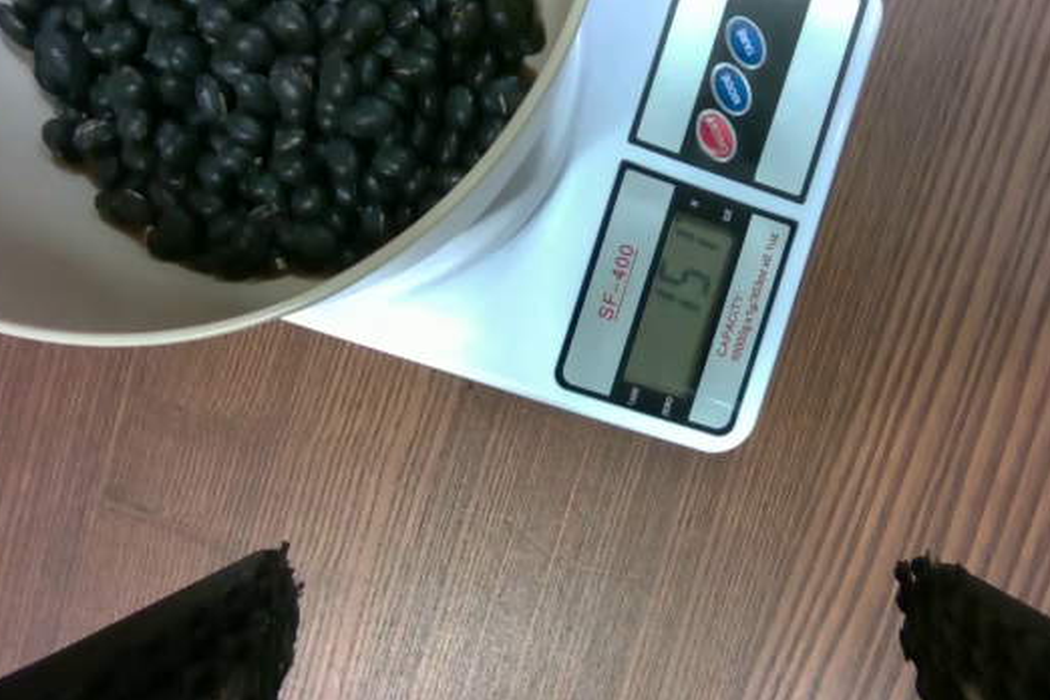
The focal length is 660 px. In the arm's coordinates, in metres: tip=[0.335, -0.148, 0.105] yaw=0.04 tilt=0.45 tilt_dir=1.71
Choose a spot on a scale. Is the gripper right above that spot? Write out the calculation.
Scale: at (602, 304)
Spot straight below the gripper: (628, 463)
Gap right in the picture ≈ -0.008 m
Gap up in the picture ≈ 0.048 m
Picture right, in the arm's axes = (cos(yaw), sin(yaw)) = (cos(0.04), sin(0.04)) = (0.999, 0.040)
Picture up, in the arm's axes = (-sin(yaw), cos(yaw)) = (-0.040, 0.999)
Move = gap right × picture right + gap up × picture up = -0.008 × (0.999, 0.040) + 0.048 × (-0.040, 0.999) = (-0.010, 0.048) m
New position = tip + move = (0.335, -0.148) + (-0.010, 0.048) = (0.325, -0.100) m
Distance to move = √((-0.010)² + 0.048²) = 0.049 m
Lined up (within 0.02 m)? 0.049 ≥ 0.02, so no
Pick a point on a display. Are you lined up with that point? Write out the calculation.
Display: at (690, 278)
Spot straight below the gripper: (628, 463)
Gap right in the picture ≈ 0.017 m
Gap up in the picture ≈ 0.056 m
Picture right, in the arm's axes = (cos(yaw), sin(yaw)) = (cos(0.04), sin(0.04)) = (0.999, 0.040)
Picture up, in the arm's axes = (-sin(yaw), cos(yaw)) = (-0.040, 0.999)
Move = gap right × picture right + gap up × picture up = 0.017 × (0.999, 0.040) + 0.056 × (-0.040, 0.999) = (0.015, 0.057) m
New position = tip + move = (0.335, -0.148) + (0.015, 0.057) = (0.350, -0.091) m
Distance to move = √(0.015² + 0.057²) = 0.059 m
Lined up (within 0.02 m)? 0.059 ≥ 0.02, so no
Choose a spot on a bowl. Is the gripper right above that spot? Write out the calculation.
Bowl: at (71, 286)
Spot straight below the gripper: (628, 463)
Gap right in the picture ≈ -0.114 m
Gap up in the picture ≈ 0.048 m
Picture right, in the arm's axes = (cos(yaw), sin(yaw)) = (cos(0.04), sin(0.04)) = (0.999, 0.040)
Picture up, in the arm's axes = (-sin(yaw), cos(yaw)) = (-0.040, 0.999)
Move = gap right × picture right + gap up × picture up = -0.114 × (0.999, 0.040) + 0.048 × (-0.040, 0.999) = (-0.116, 0.043) m
New position = tip + move = (0.335, -0.148) + (-0.116, 0.043) = (0.219, -0.105) m
Distance to move = √((-0.116)² + 0.043²) = 0.124 m
Lined up (within 0.02 m)? 0.124 ≥ 0.02, so no
